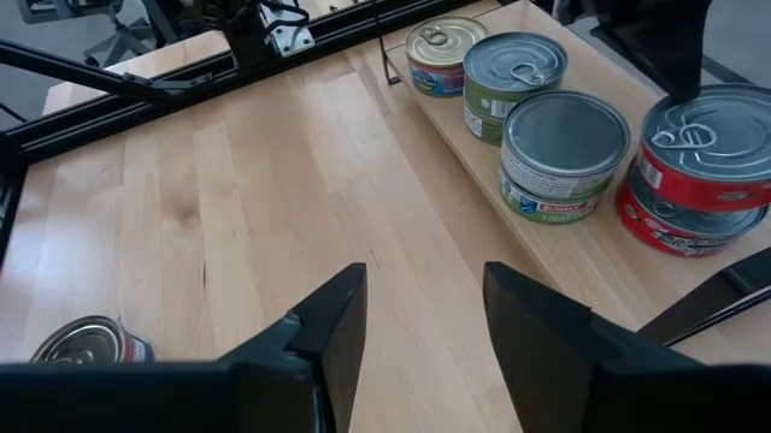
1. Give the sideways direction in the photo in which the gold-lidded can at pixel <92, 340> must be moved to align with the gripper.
Right.
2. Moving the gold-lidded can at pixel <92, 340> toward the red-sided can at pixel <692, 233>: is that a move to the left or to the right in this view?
Right.
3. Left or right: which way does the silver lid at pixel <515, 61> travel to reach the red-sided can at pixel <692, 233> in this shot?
Right.
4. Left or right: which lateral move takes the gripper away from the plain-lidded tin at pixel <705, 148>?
Left.
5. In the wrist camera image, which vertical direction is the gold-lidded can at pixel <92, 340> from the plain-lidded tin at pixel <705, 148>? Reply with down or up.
Down.
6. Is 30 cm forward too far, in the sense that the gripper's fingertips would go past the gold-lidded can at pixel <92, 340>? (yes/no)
Yes.
